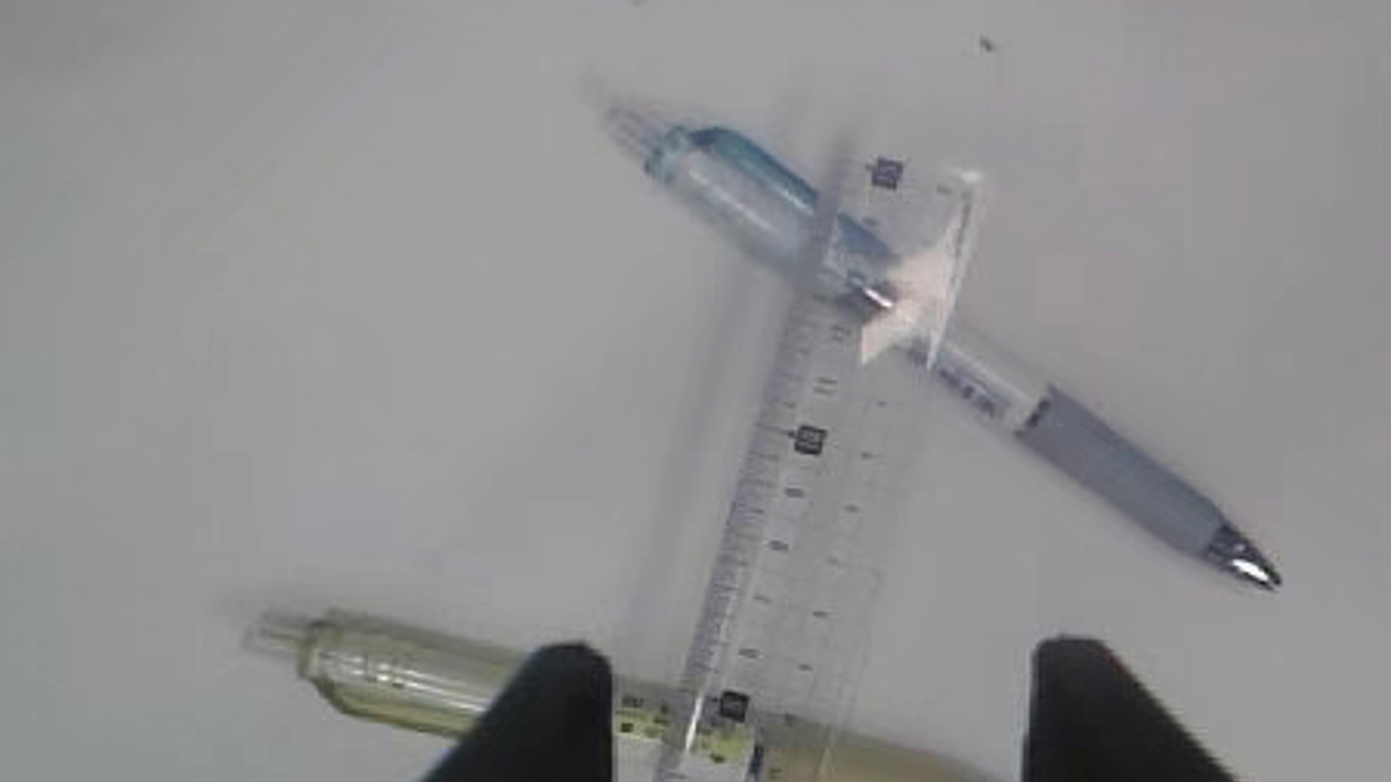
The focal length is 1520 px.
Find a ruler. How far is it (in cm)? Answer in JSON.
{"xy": [783, 619], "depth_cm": 28.1}
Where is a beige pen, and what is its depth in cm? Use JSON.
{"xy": [387, 672], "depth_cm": 27.3}
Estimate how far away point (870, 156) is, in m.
0.28
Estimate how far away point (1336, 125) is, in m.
0.28
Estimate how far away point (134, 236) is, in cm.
27.8
